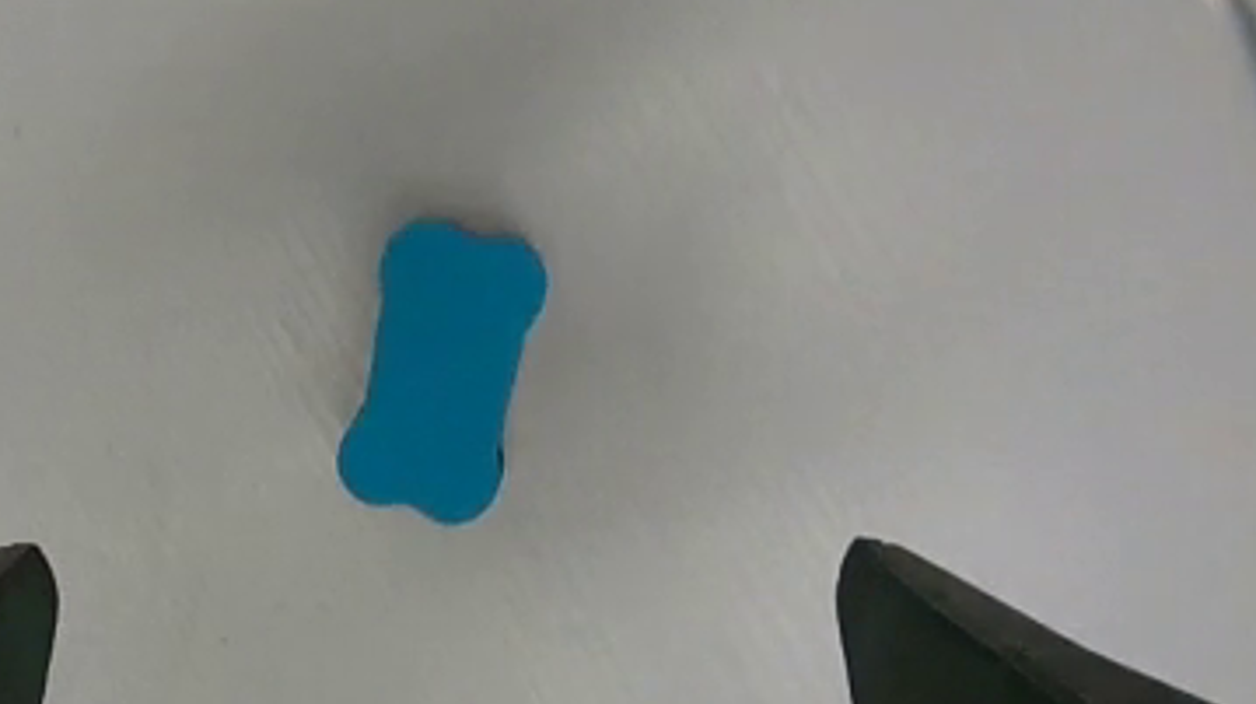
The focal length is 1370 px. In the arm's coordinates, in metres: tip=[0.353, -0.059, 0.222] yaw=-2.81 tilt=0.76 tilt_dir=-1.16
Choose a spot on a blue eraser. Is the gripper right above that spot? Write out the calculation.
Blue eraser: at (460, 295)
Spot straight below the gripper: (514, 388)
Offset right in the image ≈ -0.014 m
Offset up in the image ≈ 0.024 m
Image right, in the arm's axes = (cos(yaw), sin(yaw)) = (cos(-2.81), sin(-2.81)) = (-0.946, -0.326)
Image up, in the arm's axes = (-sin(yaw), cos(yaw)) = (0.326, -0.946)
Move = offset right · image right + offset up · image up = -0.014 · (-0.946, -0.326) + 0.024 · (0.326, -0.946) = (0.021, -0.018) m
Target = tip + move = (0.353, -0.059) + (0.021, -0.018) = (0.374, -0.077) m
Distance to move = √(0.021² + (-0.018)²) = 0.028 m
Lined up (within 0.02 m)? 0.028 ≥ 0.02, so no
